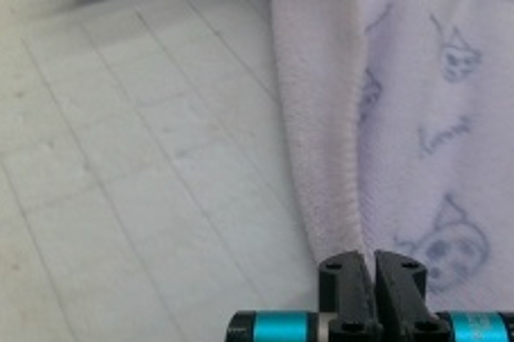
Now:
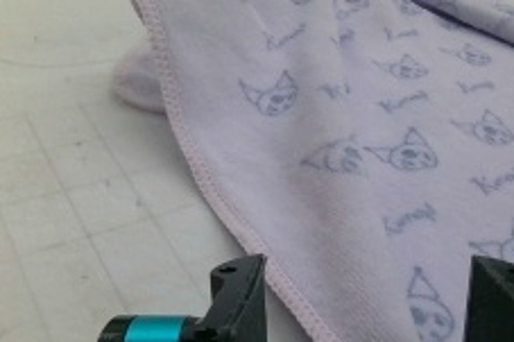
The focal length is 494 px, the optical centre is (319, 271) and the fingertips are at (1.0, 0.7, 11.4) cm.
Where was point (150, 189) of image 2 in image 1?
[100, 147]
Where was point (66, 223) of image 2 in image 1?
out of view
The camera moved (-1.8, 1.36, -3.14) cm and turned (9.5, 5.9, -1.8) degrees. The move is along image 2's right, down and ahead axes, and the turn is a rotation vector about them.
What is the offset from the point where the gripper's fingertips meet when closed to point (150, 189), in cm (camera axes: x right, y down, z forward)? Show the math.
In image 1: (100, 147)
Lens distortion: small
Corrected for the turn = (100, 147) rotated by (-9.5, -5.9, 1.8) degrees = (46, 220)
Parallax in x = 46 − 150 = -104 px
Pixels from centre = 46 − 319 = -273 px
Depth = (focal length × move right − pixels from centre × move ahead) ÷ parallax = (494 × (-1.8) − (-273) × (-3.14)) ÷ (-104) = (-889.2 − 857.22) ÷ (-104) = -1746.42 ÷ (-104) = 16.8 cm
Right of the camera = (x − centre x) × depth ÷ focal length = (150 − 319) × 16.8 ÷ 494 = -5.7 cm
Down from the camera = (y − centre y) × depth ÷ focal length = (189 − 271) × 16.8 ÷ 494 = -2.8 cm
Offset = (right, down, depth) − fingertips = (-5.7, -2.8, 16.8) − (1.0, 0.7, 11.4) = (-6.7, -3.5, 5.4) cm
Would closing now pinch that exact spot? no
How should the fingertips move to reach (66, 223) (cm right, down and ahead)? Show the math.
In image 1: out of view, so can't triangulate
Depth ≈ 15.2 cm
Right of the camera = (x − centre x) × depth ÷ focal length = (66 − 319) × 15.2 ÷ 494 = -7.8 cm
Down from the camera = (y − centre y) × depth ÷ focal length = (223 − 271) × 15.2 ÷ 494 = -1.5 cm
Offset = (right, down, depth) − fingertips = (-7.8, -1.5, 15.2) − (1.0, 0.7, 11.4) = (-8.8, -2.2, 3.8) cm
Would closing now pinch that exact spot? no
